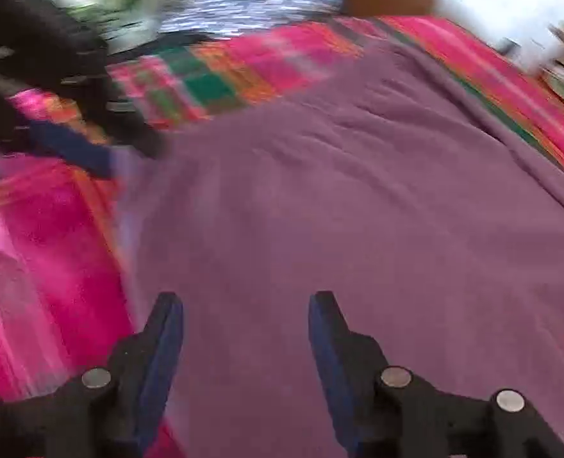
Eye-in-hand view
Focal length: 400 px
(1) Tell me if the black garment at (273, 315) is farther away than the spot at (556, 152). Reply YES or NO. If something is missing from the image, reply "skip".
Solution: skip
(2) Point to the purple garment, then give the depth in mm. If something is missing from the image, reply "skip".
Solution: (379, 236), 220 mm
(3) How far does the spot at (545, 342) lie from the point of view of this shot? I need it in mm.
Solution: about 195 mm
